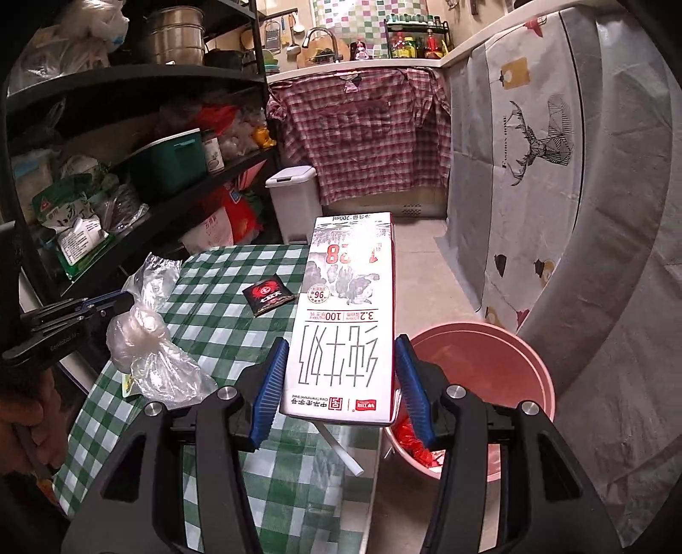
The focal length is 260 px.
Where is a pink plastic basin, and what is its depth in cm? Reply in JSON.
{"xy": [503, 362], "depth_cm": 35.0}
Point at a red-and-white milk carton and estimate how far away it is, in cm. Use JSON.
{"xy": [345, 323], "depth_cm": 11.6}
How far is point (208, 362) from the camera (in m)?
0.326
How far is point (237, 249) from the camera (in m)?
0.588
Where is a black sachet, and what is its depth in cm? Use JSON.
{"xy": [269, 293], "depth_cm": 43.0}
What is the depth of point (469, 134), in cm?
68.7
